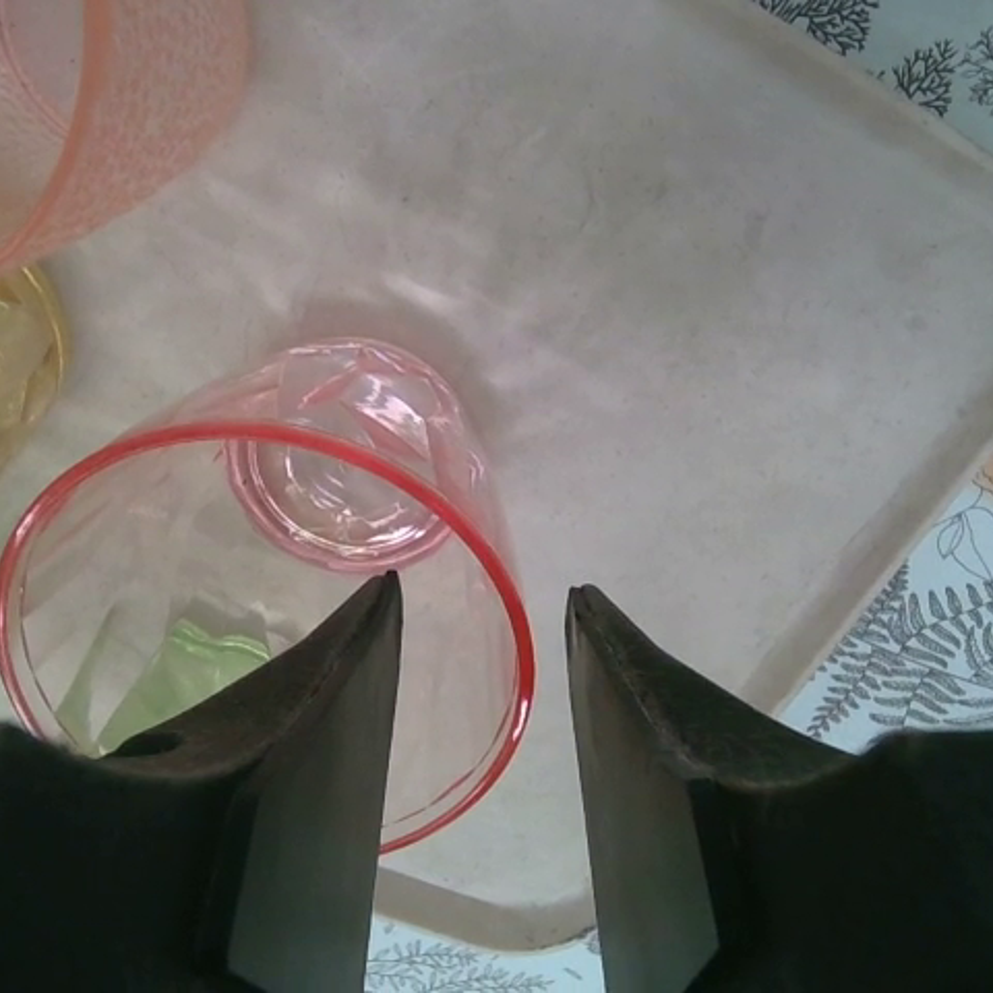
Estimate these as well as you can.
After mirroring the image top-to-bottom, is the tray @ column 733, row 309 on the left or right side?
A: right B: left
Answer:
A
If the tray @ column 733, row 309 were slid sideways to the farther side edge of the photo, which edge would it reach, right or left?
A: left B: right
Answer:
A
